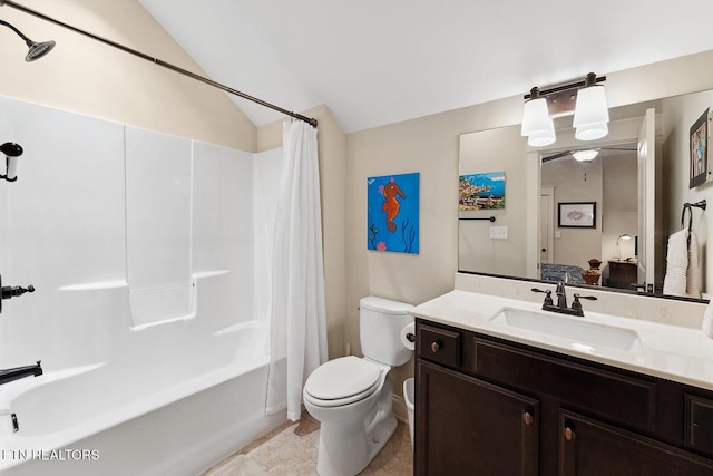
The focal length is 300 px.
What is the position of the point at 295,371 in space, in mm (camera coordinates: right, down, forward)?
(-405, 891, 2010)

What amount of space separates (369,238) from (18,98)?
2144 millimetres

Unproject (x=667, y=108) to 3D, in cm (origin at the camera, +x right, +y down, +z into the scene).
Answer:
(131, -54, 127)

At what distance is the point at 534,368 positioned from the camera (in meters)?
1.08

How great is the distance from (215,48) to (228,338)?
2.16 meters

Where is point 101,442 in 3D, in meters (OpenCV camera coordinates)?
(-1.09, 0.87, 1.29)

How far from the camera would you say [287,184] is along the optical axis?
2.08 m

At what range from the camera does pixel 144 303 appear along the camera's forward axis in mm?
2041

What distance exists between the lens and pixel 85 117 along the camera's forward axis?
5.83ft

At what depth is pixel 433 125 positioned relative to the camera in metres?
1.91

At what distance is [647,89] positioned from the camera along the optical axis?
4.30 feet

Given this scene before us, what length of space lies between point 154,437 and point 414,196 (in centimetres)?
191

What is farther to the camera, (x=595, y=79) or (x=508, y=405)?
(x=595, y=79)

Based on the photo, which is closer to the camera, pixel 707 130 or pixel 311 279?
pixel 707 130

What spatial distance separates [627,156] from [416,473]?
174 cm

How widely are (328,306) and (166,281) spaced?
45.9 inches

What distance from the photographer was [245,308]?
2578 mm

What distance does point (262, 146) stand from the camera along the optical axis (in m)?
2.68

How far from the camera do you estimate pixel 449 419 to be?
1289 mm

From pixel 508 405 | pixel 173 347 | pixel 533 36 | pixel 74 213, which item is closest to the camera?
pixel 508 405

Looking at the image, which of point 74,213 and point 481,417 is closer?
point 481,417

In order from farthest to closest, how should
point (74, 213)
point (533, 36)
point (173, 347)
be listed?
1. point (173, 347)
2. point (74, 213)
3. point (533, 36)

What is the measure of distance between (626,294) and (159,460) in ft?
7.65
